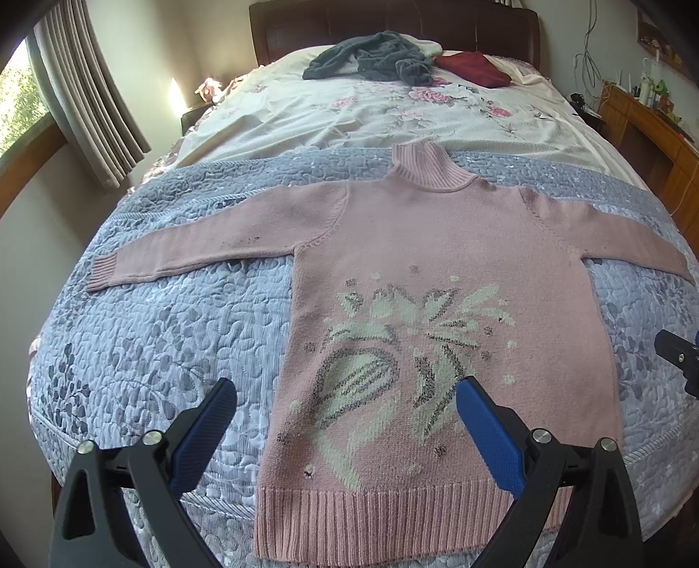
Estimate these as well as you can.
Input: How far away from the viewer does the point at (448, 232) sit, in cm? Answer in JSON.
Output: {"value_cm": 41.6}
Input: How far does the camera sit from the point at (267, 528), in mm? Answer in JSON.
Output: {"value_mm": 170}
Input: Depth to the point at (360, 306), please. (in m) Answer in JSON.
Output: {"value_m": 0.325}
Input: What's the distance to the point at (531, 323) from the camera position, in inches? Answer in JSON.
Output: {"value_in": 11.5}
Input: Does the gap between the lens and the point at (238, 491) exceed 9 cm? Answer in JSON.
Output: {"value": true}
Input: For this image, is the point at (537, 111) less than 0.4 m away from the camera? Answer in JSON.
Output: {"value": false}
